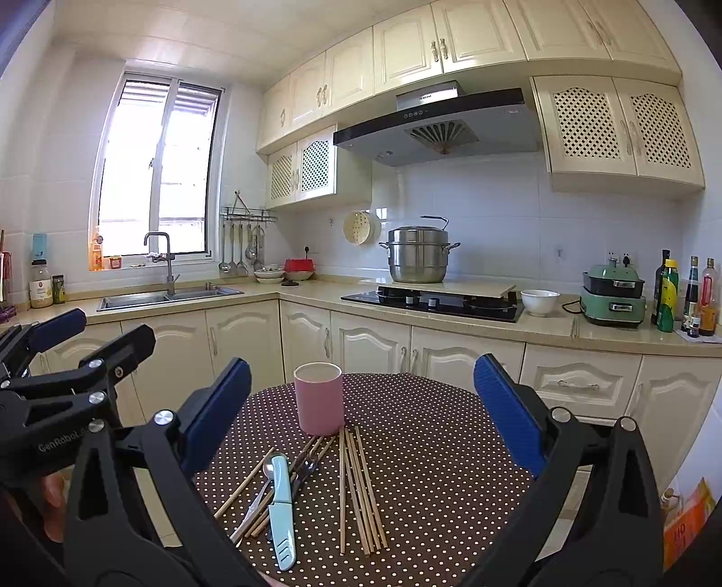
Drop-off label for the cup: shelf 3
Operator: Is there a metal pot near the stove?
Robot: Yes, there is.
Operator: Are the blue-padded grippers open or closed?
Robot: The grippers appear to be open.
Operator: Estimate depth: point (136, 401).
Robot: 81.9 cm
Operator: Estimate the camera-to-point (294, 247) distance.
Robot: 210.5 cm
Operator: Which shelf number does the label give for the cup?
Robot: Shelf 3
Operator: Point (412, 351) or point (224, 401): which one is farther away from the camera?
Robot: point (412, 351)
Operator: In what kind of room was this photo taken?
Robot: It was taken in a kitchen.
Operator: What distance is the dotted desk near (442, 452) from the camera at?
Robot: 37.0 cm
